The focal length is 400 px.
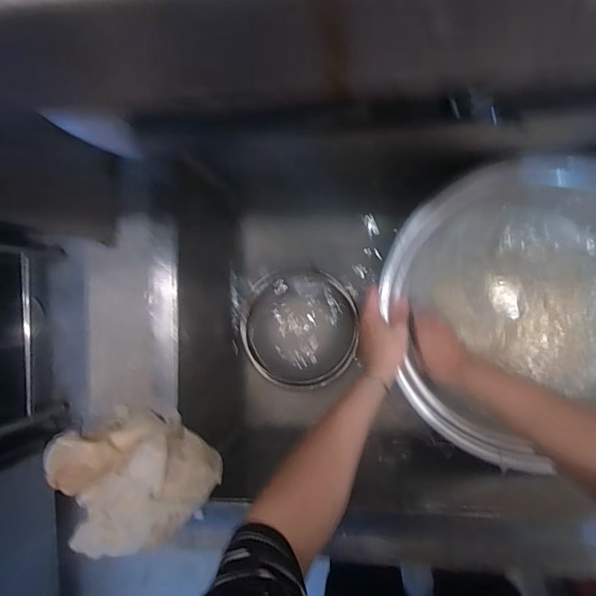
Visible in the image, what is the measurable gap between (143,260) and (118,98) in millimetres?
192

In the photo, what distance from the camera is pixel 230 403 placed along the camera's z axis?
71.5cm

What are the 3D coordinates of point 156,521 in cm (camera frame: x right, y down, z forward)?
(-15.1, 23.8, 43.6)

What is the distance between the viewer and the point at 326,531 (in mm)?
448

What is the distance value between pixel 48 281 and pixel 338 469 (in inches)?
52.01

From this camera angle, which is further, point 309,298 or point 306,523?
point 309,298

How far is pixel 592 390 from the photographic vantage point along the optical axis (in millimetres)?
657

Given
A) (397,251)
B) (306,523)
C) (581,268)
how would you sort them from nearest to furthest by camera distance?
(306,523), (397,251), (581,268)

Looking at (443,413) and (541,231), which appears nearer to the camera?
(443,413)

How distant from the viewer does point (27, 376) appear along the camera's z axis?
124.5 cm

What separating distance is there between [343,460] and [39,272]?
1291mm

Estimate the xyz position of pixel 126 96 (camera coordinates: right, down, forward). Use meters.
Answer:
(-0.206, -0.242, 0.489)

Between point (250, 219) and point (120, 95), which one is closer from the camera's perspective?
point (120, 95)

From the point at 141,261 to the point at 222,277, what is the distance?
0.211 meters

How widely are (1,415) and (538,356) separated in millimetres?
1362

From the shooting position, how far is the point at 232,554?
0.379m

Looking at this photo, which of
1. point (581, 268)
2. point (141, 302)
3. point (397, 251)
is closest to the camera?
point (141, 302)

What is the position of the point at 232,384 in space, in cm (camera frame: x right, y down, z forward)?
(-11.6, 15.3, 72.0)

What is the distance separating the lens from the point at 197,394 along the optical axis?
0.693 m

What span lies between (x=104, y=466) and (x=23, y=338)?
0.977m

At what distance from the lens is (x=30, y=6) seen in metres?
0.366

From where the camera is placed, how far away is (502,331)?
2.296 ft

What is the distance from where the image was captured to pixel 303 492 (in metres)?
0.461
